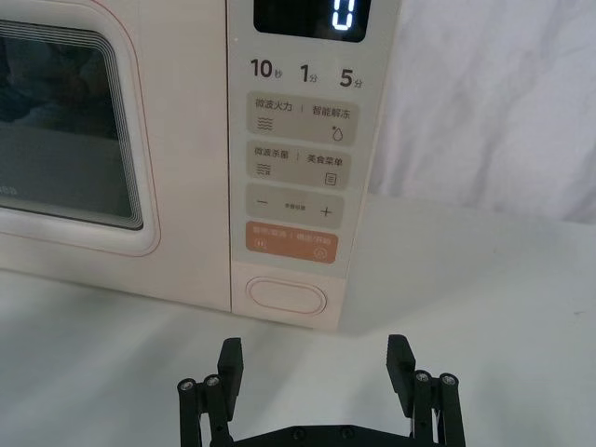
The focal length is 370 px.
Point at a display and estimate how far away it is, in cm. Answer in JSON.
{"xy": [312, 17], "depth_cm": 16.7}
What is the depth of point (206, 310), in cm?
30.0
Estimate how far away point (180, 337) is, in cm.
27.4
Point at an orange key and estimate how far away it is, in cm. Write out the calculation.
Location: (293, 242)
Edge pixels: (246, 234), (336, 249)
Apparent size = √((336 − 246)² + (249 − 234)²) = 91 px
True size ≈ 5.9 cm
Distance = focal length × true size ÷ apparent size = 370 × 5.9 ÷ 91 = 24.0 cm
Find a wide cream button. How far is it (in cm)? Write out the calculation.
Location: (287, 296)
Edge pixels: (247, 288), (325, 303)
Apparent size = √((325 − 247)² + (303 − 288)²) = 79 px
True size ≈ 5.7 cm
Distance = focal length × true size ÷ apparent size = 370 × 5.7 ÷ 79 = 26.7 cm
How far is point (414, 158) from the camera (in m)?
0.549
